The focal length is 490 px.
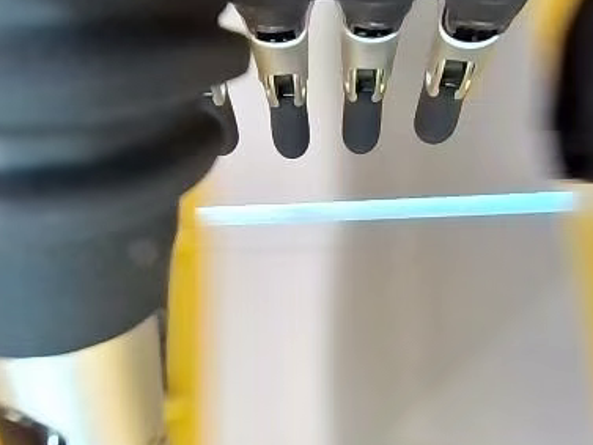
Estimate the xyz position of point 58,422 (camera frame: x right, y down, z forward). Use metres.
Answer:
(-0.033, 0.028, 0.074)

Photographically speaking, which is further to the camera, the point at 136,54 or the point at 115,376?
the point at 115,376

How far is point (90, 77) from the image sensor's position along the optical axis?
1.96 inches

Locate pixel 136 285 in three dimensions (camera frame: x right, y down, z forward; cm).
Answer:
(-2.1, 0.9, 7.0)

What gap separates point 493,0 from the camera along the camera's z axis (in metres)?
0.095

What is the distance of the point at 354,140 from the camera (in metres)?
0.186

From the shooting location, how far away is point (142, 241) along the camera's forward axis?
6.6 cm

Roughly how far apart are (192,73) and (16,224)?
0.024m

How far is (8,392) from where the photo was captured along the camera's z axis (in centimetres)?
7.2

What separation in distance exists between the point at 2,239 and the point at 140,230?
0.047ft

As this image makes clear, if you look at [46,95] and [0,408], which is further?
[0,408]

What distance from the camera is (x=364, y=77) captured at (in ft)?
0.529

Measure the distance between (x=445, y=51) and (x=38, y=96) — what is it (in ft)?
0.386

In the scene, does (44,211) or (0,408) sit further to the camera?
(0,408)

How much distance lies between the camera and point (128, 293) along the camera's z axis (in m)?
0.069

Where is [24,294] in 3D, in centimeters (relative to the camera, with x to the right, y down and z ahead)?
(-3.2, 0.9, 6.2)

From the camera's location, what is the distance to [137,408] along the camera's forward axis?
0.264 feet

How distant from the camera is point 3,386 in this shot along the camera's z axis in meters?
0.071

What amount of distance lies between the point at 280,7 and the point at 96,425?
0.084m

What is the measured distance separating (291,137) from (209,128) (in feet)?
0.379

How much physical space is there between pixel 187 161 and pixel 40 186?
0.62 inches
